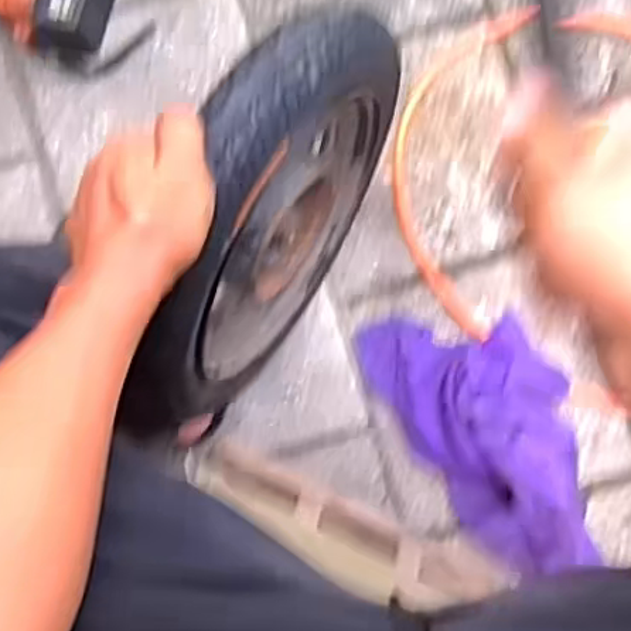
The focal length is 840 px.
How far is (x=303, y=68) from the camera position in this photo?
0.53 meters

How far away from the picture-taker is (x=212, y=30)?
2.849 ft

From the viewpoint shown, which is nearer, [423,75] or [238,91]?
[238,91]

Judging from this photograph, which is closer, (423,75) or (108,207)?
(108,207)

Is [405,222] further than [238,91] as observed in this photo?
Yes

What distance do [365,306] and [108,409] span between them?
478mm

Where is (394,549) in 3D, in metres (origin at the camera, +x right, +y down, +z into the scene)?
(0.074, 0.220, 0.805)

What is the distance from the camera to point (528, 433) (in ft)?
2.69

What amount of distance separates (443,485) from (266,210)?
372 mm

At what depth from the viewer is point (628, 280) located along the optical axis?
13.33 inches

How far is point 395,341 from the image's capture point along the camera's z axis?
85.9cm

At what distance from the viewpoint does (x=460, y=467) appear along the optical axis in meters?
0.81

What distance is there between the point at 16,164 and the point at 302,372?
0.36m

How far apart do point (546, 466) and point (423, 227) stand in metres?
0.26

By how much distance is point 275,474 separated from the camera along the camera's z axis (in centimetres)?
82.7

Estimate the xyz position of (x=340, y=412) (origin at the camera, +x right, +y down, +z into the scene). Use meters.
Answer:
(0.025, 0.097, 0.850)

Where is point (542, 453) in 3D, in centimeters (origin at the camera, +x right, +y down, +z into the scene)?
(22.0, 13.2, 82.1)

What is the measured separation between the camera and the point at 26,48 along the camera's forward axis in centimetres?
86.3

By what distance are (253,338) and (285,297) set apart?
0.05 meters

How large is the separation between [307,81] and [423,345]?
38.8cm

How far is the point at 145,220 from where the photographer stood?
0.47m
